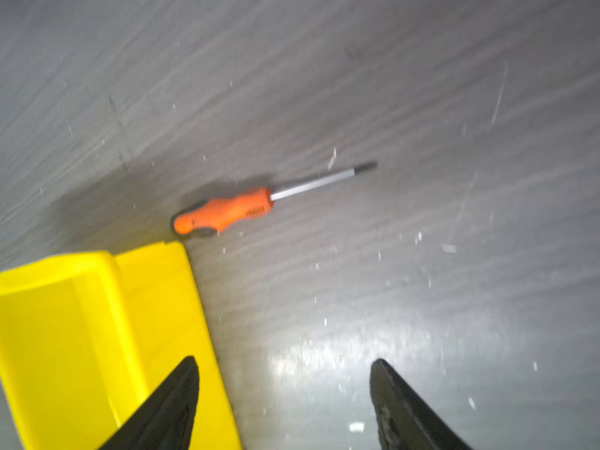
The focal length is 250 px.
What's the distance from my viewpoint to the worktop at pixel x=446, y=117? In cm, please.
14.7 centimetres
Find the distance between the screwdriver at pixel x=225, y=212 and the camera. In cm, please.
18.0 centimetres
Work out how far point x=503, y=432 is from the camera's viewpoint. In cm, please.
16.8 centimetres
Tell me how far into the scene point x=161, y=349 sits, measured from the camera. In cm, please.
16.9 centimetres
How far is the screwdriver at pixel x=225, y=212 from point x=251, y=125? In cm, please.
6.3 centimetres
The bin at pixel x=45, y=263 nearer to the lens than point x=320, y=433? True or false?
True
